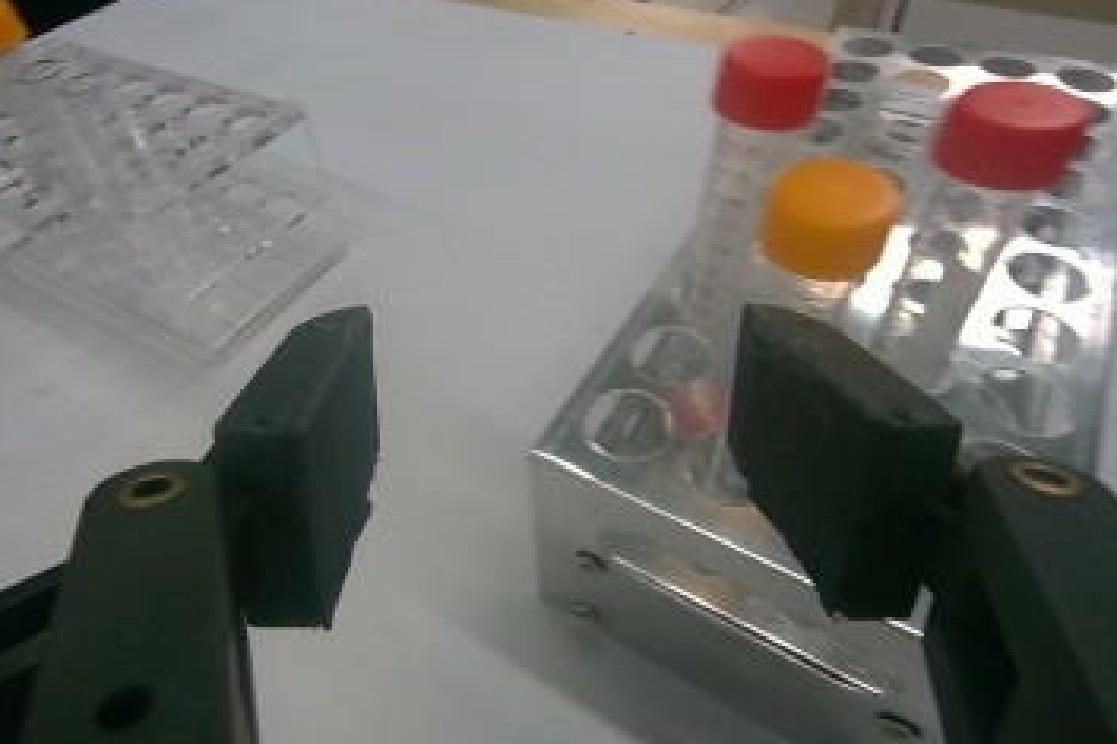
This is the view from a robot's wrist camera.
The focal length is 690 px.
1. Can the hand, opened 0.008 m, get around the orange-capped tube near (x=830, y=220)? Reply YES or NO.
NO
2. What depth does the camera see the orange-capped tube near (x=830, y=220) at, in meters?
~0.108 m
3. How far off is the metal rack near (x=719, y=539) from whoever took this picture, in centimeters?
~13.4 cm
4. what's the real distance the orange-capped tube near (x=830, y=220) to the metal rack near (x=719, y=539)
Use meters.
~0.063 m
